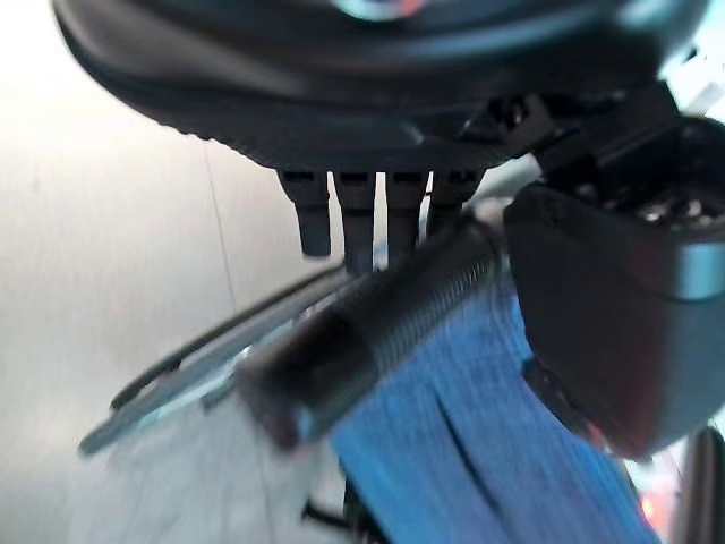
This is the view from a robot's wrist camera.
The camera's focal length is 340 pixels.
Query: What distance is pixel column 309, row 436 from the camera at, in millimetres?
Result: approximately 83 mm
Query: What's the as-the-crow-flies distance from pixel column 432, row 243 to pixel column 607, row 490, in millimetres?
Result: approximately 161 mm
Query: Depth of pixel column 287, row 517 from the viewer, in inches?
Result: approximately 28.1 in
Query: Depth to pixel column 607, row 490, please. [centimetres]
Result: approximately 17.3 cm
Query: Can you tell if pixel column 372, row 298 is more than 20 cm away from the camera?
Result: no
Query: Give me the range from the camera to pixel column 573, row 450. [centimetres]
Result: approximately 17.5 cm
